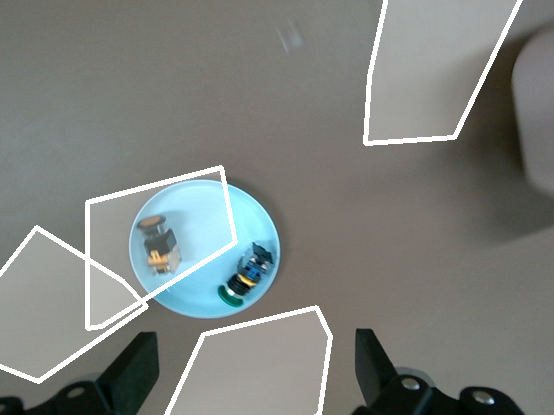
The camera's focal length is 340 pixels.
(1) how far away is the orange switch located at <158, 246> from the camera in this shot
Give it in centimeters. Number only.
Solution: 39.3
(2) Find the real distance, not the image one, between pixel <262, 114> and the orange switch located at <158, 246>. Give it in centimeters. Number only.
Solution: 19.8
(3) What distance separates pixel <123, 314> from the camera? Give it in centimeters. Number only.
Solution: 45.5
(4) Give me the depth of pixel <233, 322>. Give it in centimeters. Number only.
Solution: 46.8
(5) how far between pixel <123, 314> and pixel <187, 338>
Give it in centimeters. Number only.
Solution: 9.3
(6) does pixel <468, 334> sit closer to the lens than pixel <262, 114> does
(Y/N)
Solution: N
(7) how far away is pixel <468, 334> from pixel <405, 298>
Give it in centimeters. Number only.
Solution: 12.1
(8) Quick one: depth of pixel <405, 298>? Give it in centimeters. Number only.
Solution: 47.4
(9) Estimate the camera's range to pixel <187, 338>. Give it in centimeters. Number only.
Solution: 47.1
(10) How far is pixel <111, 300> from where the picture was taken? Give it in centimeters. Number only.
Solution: 44.8
